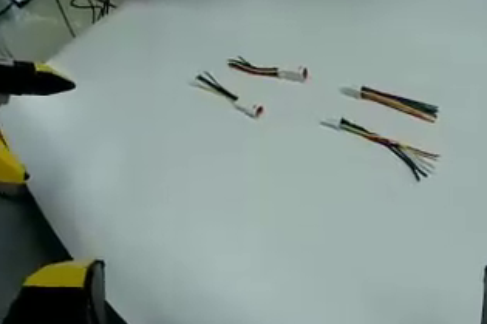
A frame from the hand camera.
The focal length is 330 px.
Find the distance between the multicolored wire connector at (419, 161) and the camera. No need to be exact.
216 millimeters.

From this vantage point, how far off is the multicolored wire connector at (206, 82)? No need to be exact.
325 millimeters.

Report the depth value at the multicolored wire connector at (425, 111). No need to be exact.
247 millimeters.

